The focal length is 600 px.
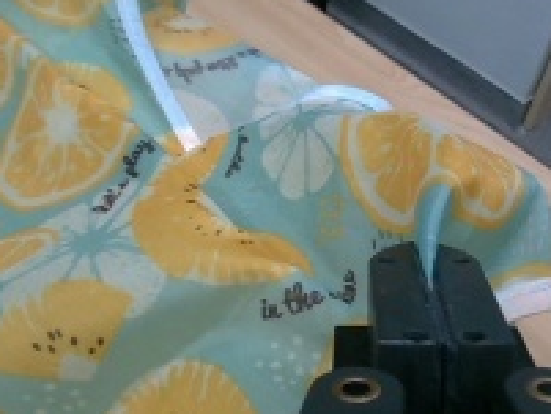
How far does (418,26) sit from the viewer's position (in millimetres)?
1694

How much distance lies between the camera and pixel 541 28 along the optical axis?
1.391 meters

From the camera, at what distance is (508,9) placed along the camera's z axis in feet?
4.724

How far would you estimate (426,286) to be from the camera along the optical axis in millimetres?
93

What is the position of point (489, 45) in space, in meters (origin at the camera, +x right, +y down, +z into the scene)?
(0.560, -0.425, 1.528)

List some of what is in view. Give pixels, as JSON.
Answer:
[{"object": "pale trim strip", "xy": [149, 50]}]

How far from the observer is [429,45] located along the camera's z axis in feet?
5.528

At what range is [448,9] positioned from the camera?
158.5 cm

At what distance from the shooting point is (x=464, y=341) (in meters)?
0.076

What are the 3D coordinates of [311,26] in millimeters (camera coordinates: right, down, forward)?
(38, -179, 609)

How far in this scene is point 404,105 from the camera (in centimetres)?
52.4
